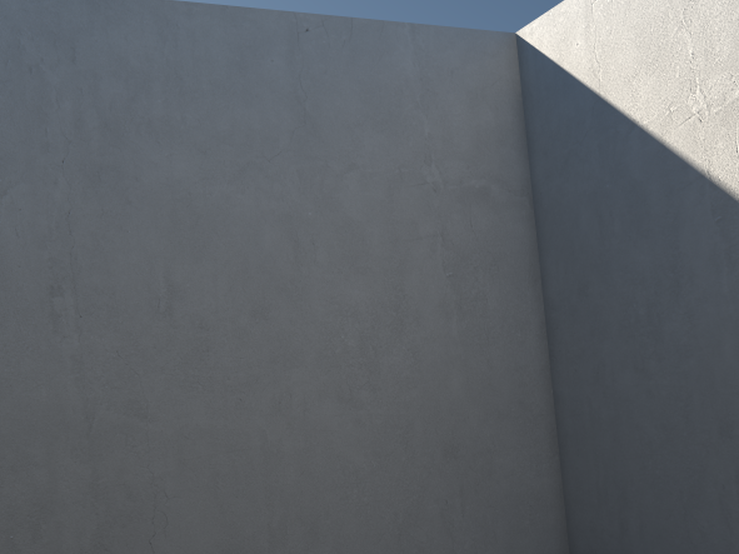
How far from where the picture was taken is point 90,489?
181 inches

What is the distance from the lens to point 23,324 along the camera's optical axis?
460 centimetres

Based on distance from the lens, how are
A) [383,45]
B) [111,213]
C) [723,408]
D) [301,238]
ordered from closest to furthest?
[723,408] < [111,213] < [301,238] < [383,45]

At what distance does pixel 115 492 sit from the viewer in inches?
182

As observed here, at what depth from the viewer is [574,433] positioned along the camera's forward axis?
17.8ft

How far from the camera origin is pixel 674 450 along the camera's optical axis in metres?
4.73

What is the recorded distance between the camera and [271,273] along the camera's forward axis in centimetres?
507

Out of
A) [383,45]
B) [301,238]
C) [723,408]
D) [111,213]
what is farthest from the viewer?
[383,45]

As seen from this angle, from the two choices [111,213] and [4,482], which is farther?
[111,213]

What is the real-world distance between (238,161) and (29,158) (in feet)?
2.90

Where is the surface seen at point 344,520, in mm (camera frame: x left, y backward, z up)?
(116, -5017, -1115)

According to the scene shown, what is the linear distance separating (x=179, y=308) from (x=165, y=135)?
76cm

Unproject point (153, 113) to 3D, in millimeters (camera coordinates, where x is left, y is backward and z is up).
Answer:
(931, -4970, 704)

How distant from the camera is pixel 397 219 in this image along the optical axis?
5378 mm

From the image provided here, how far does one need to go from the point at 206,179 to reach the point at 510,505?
2133 millimetres

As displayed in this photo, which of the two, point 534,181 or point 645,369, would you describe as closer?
point 645,369

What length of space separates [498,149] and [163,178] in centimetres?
173

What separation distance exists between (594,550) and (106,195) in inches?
111

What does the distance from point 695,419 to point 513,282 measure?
1325 millimetres

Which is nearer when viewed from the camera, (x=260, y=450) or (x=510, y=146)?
(x=260, y=450)

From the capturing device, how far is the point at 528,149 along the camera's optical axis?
5748 millimetres

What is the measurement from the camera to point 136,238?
4847mm

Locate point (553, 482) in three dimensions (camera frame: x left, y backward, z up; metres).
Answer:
(-0.93, -5.51, -1.04)
